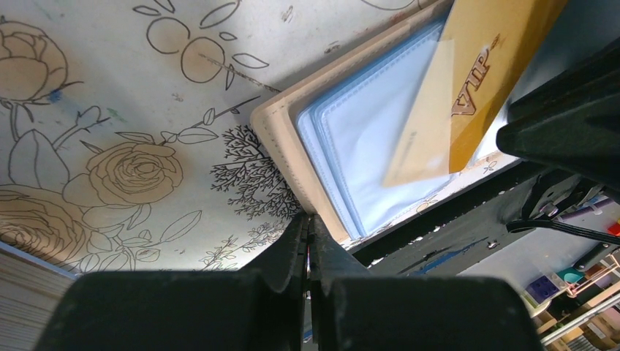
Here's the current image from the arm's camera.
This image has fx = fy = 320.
### the depth at the tan cover at (274,115)? Reply in plain English.
That's 10 centimeters.

### Q: lateral offset of the tan cover at (274,115) from the end effector's fingertips. Reply in plain English.
About 1 centimeter left.

